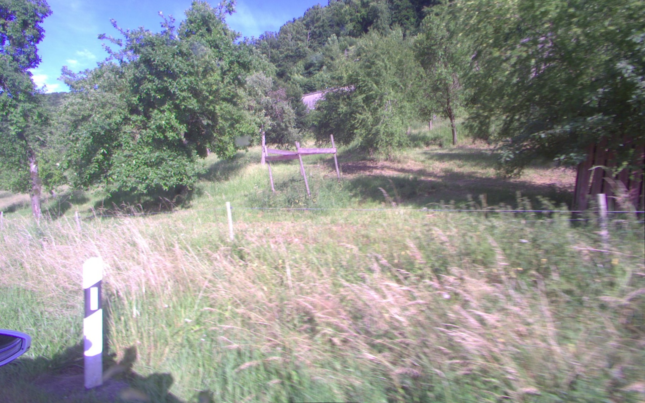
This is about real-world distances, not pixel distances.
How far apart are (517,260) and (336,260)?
8.70 feet

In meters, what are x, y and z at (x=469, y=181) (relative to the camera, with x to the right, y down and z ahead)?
(5.33, -0.93, 11.98)

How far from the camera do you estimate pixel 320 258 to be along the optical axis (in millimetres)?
5562

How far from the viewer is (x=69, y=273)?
5041mm

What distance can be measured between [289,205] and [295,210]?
41 centimetres

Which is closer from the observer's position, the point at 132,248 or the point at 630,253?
the point at 630,253

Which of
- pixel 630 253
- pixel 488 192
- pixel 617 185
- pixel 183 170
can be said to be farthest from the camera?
pixel 183 170

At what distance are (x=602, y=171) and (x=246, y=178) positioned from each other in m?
13.4

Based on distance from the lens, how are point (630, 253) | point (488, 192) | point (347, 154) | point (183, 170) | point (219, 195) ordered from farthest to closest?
point (347, 154), point (219, 195), point (183, 170), point (488, 192), point (630, 253)

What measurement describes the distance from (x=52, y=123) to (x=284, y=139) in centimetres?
1660

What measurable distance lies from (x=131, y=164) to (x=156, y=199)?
4.03 metres

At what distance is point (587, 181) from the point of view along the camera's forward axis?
272 inches

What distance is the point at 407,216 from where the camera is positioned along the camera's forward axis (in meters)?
8.07

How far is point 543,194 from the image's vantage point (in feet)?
29.9

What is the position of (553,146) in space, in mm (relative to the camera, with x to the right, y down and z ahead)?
(5496, -1400, 7849)

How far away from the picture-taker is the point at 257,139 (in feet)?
57.3

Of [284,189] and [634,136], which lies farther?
[284,189]

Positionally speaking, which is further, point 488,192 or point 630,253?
point 488,192

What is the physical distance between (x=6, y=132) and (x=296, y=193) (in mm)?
12113

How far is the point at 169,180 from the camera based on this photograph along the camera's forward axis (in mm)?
11488

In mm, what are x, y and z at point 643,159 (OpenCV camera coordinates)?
(5925, -851, 6100)

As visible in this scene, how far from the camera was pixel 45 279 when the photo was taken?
18.3 feet

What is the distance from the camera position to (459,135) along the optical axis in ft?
81.8
